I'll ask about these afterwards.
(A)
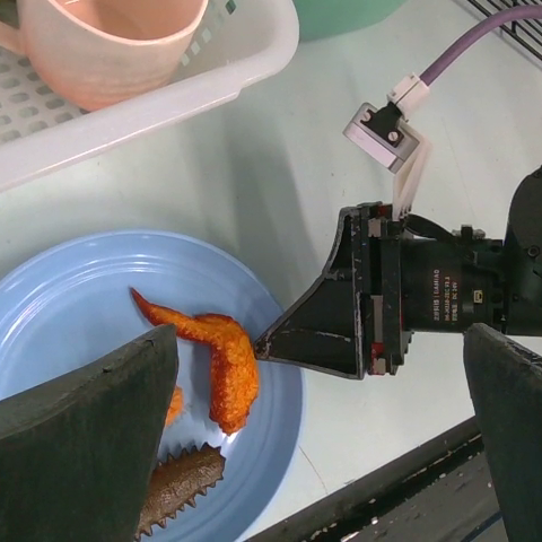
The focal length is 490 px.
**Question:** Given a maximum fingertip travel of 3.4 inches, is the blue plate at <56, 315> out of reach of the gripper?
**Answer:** yes

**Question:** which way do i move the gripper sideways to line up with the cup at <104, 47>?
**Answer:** left

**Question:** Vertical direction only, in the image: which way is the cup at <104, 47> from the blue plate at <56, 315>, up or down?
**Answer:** up

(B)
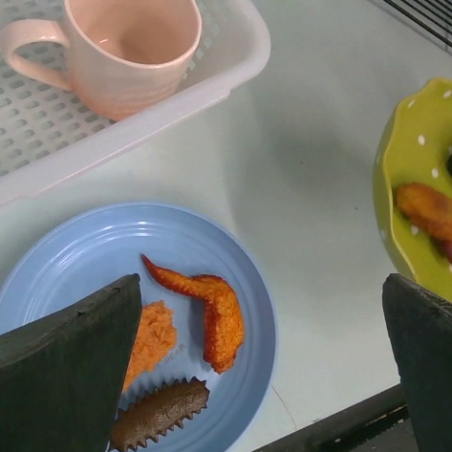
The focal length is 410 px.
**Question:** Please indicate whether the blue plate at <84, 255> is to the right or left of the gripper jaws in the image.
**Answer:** left

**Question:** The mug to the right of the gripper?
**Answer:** no

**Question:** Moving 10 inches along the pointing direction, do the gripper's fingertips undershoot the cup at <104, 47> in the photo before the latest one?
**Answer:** no

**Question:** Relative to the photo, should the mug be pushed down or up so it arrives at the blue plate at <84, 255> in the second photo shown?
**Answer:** down

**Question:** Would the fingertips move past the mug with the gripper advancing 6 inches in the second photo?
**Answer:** no

